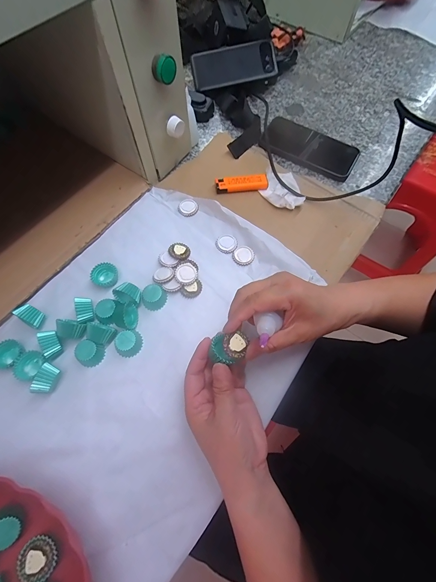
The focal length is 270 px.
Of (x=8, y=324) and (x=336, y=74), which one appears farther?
(x=336, y=74)

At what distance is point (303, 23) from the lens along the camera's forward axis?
642 millimetres

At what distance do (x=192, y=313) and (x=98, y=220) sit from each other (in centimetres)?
19.4

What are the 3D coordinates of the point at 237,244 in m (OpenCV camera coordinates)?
(0.026, -0.065, 0.371)

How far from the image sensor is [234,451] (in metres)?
0.246

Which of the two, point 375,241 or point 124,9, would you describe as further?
point 375,241

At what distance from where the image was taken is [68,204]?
1.309 feet

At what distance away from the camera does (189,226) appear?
0.386 metres

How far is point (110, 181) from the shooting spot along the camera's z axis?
0.407 m

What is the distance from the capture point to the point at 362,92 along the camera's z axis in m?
0.538

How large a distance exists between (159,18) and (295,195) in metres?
0.266

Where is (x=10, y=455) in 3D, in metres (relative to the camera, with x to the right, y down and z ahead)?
(-0.211, 0.168, 0.274)

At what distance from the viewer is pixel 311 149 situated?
45.7 centimetres

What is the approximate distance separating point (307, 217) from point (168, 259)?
215 millimetres

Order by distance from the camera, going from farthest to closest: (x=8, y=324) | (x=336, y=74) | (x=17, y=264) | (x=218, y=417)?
(x=336, y=74) > (x=17, y=264) > (x=8, y=324) > (x=218, y=417)

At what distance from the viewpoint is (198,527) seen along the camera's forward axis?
0.263 m

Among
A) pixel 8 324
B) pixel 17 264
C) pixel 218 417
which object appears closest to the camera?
pixel 218 417

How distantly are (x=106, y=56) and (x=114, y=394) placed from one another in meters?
0.350

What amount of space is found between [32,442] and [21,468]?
23mm

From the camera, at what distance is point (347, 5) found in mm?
575

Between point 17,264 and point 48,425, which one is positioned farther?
point 17,264

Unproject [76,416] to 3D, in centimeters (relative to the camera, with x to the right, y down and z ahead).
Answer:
(-15.4, 13.7, 29.4)

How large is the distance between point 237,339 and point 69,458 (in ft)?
0.695
